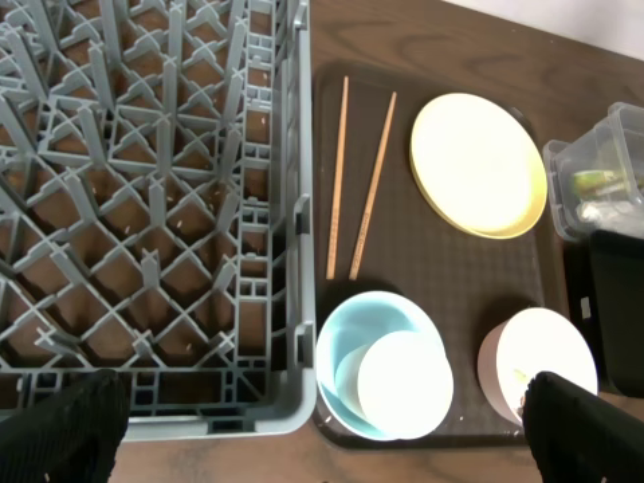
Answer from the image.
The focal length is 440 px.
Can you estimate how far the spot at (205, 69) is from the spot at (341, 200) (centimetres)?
~19.0 cm
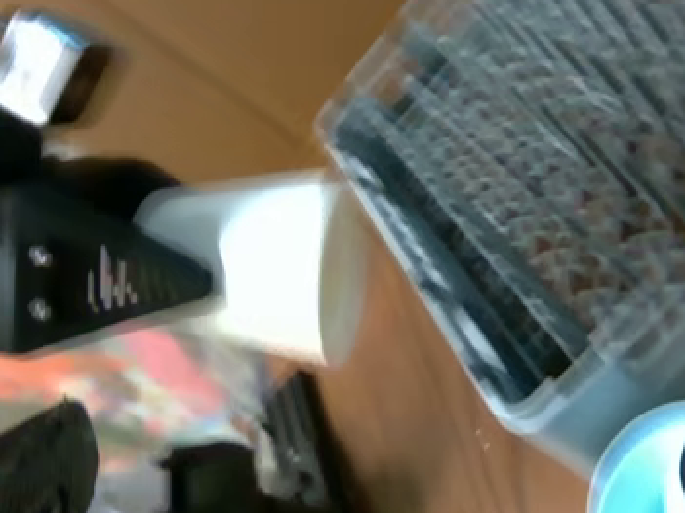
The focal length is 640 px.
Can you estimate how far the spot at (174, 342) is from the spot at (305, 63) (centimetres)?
~51.4 cm
